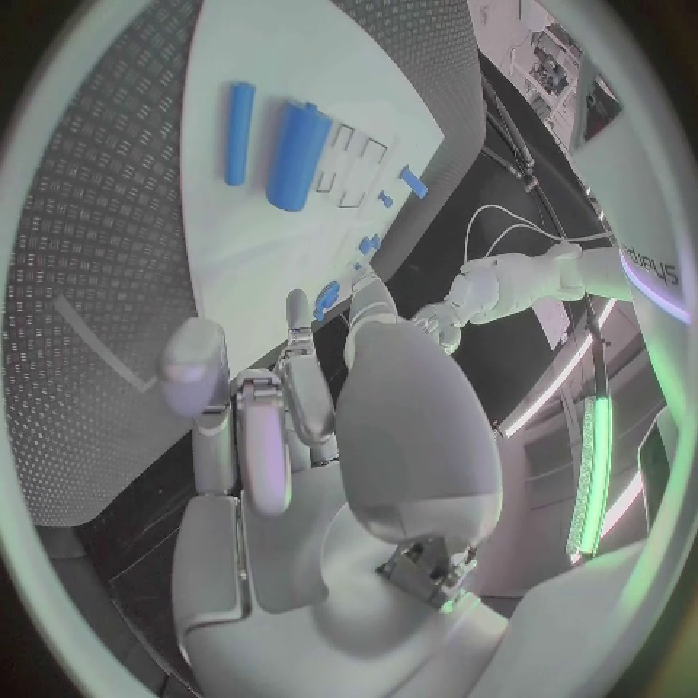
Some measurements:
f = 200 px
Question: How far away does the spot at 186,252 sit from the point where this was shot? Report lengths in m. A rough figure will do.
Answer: 0.11 m

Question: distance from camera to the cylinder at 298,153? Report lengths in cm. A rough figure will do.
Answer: 10 cm

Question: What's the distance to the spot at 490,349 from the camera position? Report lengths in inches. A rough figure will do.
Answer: 35 in

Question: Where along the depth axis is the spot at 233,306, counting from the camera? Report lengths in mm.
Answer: 196 mm

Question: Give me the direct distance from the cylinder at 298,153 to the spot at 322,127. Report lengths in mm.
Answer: 19 mm

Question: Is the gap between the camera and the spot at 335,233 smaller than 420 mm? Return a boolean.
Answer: True

